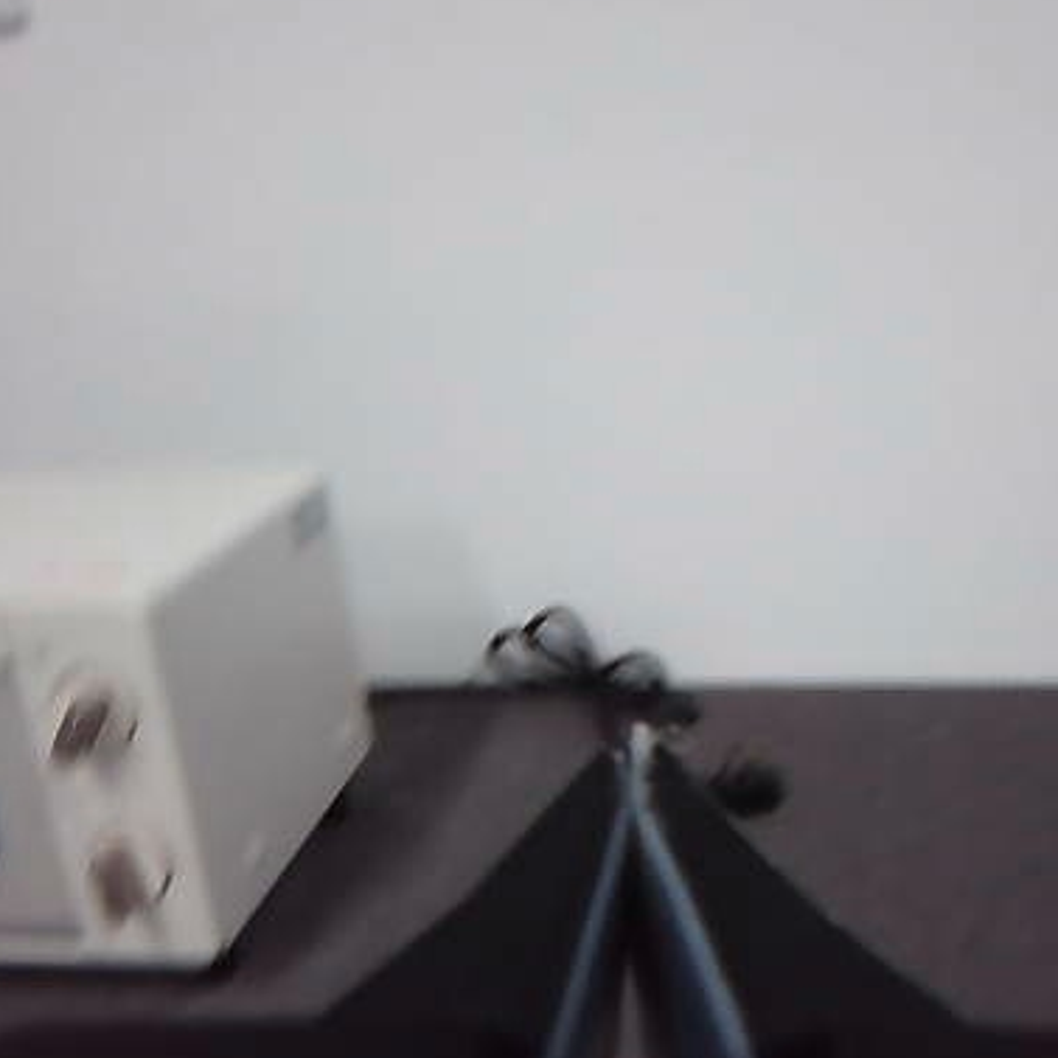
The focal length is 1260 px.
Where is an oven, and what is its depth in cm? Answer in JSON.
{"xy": [29, 711], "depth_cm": 53.3}
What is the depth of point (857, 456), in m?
0.813
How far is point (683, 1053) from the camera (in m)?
0.096
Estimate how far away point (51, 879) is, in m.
0.565
